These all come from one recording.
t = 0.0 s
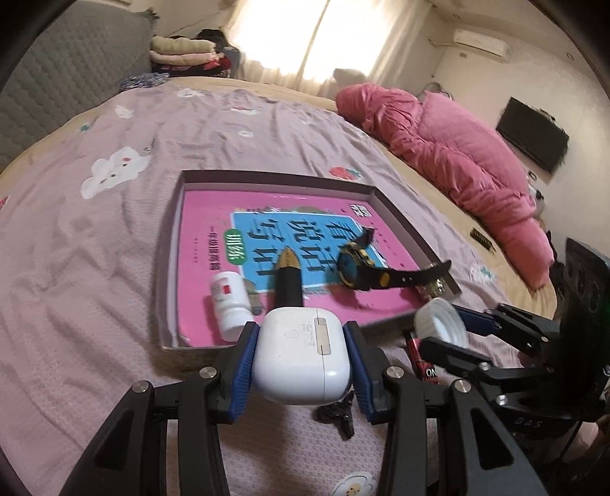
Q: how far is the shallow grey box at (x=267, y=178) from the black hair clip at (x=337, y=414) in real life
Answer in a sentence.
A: Measured in 3D, the distance from the black hair clip at (x=337, y=414) to the shallow grey box at (x=267, y=178) is 28.0 cm.
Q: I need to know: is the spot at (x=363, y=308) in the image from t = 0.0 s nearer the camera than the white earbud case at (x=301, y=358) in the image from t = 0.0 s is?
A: No
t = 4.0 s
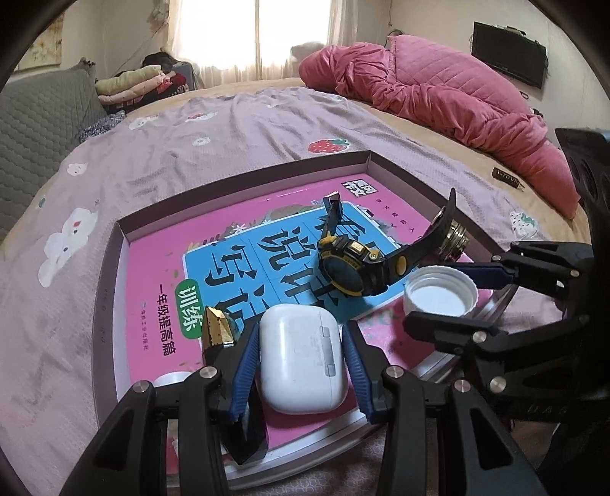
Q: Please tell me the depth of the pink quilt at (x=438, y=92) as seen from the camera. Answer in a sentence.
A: The camera is separated from the pink quilt at (x=438, y=92) by 47.4 cm.
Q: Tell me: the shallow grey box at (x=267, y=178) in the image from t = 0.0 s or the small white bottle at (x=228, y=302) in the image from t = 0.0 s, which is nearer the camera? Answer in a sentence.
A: Looking at the shallow grey box at (x=267, y=178) in the image from t = 0.0 s and the small white bottle at (x=228, y=302) in the image from t = 0.0 s, the camera sits closer to the small white bottle.
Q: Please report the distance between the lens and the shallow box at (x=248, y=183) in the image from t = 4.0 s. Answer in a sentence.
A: The shallow box at (x=248, y=183) in the image from t = 4.0 s is at a depth of 22.2 cm.
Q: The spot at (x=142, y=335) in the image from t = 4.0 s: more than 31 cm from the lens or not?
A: No
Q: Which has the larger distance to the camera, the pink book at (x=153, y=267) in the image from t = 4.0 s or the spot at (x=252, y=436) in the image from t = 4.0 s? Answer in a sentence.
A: Seen from the camera, of the pink book at (x=153, y=267) in the image from t = 4.0 s and the spot at (x=252, y=436) in the image from t = 4.0 s the further one is the pink book at (x=153, y=267) in the image from t = 4.0 s.
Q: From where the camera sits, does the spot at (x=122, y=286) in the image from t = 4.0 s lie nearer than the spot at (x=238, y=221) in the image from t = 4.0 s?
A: Yes
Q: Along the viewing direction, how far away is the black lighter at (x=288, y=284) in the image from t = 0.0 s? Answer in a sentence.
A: The camera sees the black lighter at (x=288, y=284) in the image from t = 0.0 s at a depth of 18.4 cm.
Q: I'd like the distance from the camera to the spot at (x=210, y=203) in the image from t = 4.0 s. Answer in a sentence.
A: Along the camera's viewing axis, the spot at (x=210, y=203) in the image from t = 4.0 s is 21.5 cm out.
